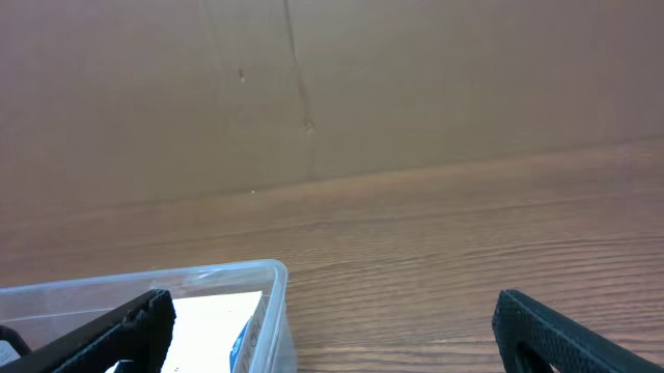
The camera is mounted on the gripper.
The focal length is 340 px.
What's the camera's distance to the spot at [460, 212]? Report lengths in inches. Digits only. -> 18.2
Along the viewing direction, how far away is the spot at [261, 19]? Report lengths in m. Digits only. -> 0.548
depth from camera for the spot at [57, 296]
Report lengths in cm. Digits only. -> 29.9
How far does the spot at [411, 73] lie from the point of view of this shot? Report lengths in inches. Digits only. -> 22.0
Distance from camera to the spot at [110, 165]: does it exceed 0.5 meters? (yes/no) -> yes
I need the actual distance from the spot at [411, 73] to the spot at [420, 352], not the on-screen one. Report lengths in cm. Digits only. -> 43.4
